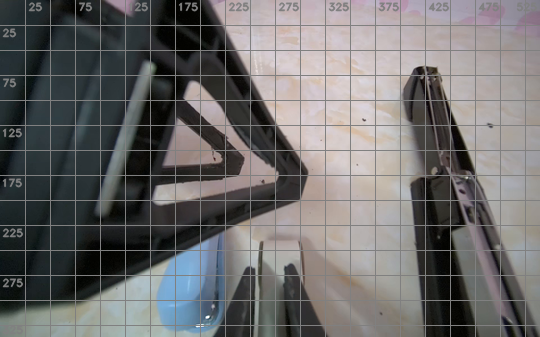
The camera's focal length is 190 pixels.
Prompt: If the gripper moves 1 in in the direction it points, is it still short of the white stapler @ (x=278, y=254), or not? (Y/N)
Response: N.

